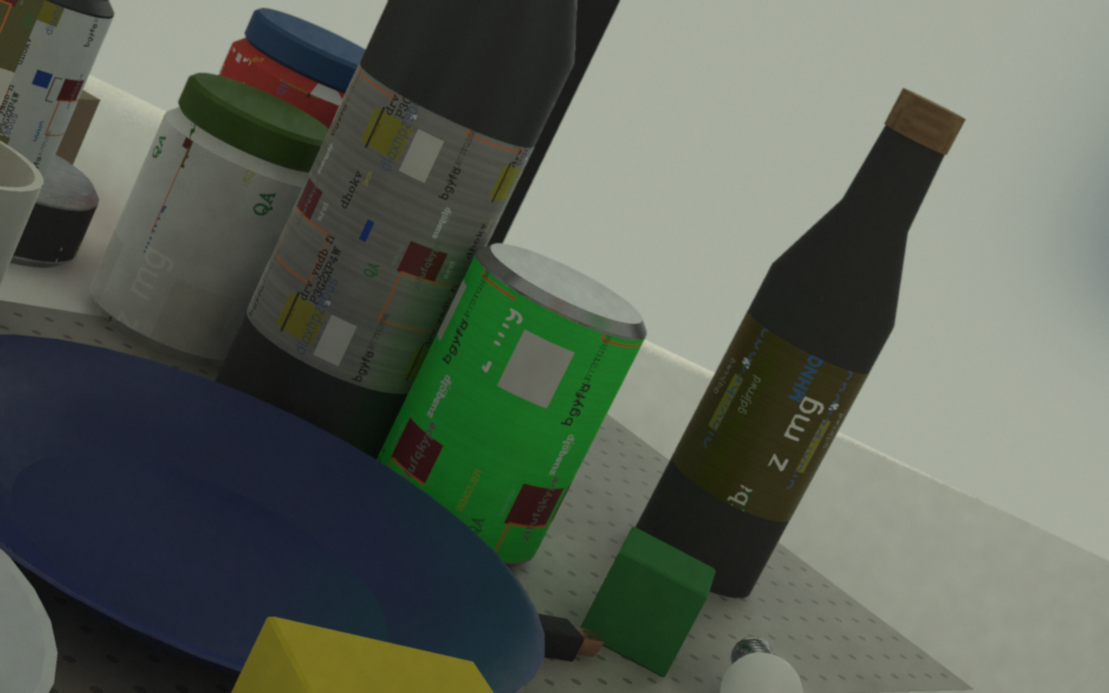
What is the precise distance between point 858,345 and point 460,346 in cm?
18.9

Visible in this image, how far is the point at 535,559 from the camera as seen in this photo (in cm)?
80.9

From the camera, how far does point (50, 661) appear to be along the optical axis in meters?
0.47

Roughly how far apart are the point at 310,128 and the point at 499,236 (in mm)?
1094

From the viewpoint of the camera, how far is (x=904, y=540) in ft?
3.67

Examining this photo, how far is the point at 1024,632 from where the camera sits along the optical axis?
1.05 metres

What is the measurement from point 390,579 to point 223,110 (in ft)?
0.72

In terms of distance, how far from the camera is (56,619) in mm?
575

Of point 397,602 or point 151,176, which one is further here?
point 151,176

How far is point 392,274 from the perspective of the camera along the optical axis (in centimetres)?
76.2

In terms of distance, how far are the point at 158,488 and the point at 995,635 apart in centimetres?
50.5

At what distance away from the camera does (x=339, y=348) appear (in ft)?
2.52

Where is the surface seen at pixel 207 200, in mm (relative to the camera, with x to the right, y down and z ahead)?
(-141, -59, 809)

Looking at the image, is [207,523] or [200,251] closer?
[207,523]

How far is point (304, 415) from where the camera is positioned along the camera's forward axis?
77.5 centimetres

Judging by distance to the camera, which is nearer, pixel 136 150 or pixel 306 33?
pixel 306 33

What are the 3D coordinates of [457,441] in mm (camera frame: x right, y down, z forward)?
(-37, 36, 757)
